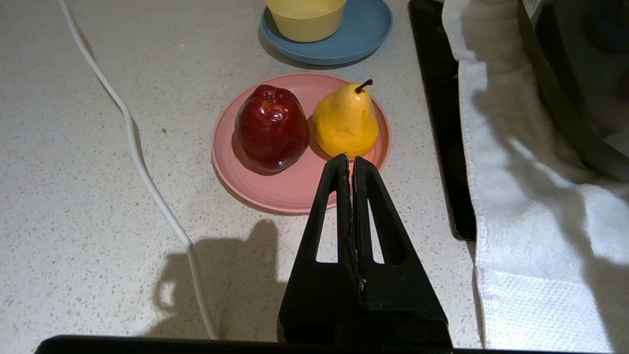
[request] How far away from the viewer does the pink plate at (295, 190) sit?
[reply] 35.3 centimetres
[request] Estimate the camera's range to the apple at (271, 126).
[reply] 30.0 centimetres
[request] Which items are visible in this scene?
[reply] The scene contains a red apple and a yellow pear on a pink plate, a yellow bowl or cup on a blue plate, a white cable, a white cloth, and a black gripper above a speckled countertop.
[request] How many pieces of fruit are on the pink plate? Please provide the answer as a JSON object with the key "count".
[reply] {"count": 2}
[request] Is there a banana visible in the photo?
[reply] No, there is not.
